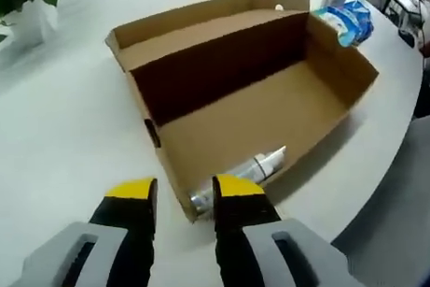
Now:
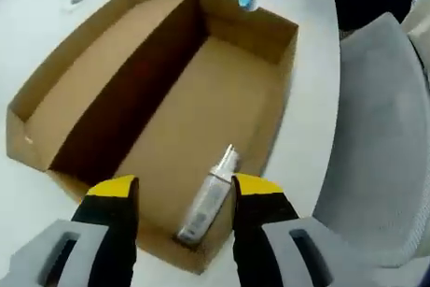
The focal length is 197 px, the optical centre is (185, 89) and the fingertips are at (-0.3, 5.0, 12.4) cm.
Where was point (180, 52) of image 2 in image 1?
[274, 59]
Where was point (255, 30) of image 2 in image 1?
[343, 69]
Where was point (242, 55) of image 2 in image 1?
[324, 87]
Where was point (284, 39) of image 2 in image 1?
[363, 83]
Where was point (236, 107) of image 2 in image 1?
[301, 122]
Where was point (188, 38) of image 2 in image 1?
[286, 51]
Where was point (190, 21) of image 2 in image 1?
[293, 36]
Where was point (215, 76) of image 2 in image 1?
[295, 91]
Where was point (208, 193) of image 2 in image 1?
[244, 174]
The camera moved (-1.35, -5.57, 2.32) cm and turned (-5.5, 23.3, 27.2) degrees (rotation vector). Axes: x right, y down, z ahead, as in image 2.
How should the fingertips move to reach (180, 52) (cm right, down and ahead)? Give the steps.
Same point in image 1: (274, 59)
Lens distortion: too large to triangulate
Depth by eye ≈ 28.8 cm
Right of the camera = (x − centre x) × depth / focal length = (180 − 185) × 28.8 / 197 = -0.7 cm
Down from the camera = (y − centre y) × depth / focal length = (52 − 89) × 28.8 / 197 = -5.4 cm
Offset = (right, down, depth) − fingertips = (-0.7, -5.4, 28.8) − (-0.3, 5.0, 12.4) = (-0.4, -10.4, 16.4) cm
If I closed now, would that point be between the fingertips? no
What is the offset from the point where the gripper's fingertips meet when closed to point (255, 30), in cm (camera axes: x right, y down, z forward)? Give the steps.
Same point in image 1: (343, 69)
Lens distortion: too large to triangulate
Depth by eye ≈ 26.6 cm
Right of the camera ≈ 10.2 cm
Down from the camera ≈ -8.7 cm
Offset = (right, down, depth) − fingertips = (10.2, -8.7, 26.6) − (-0.3, 5.0, 12.4) = (10.5, -13.7, 14.2) cm
If I closed now, would that point be between the fingertips? no
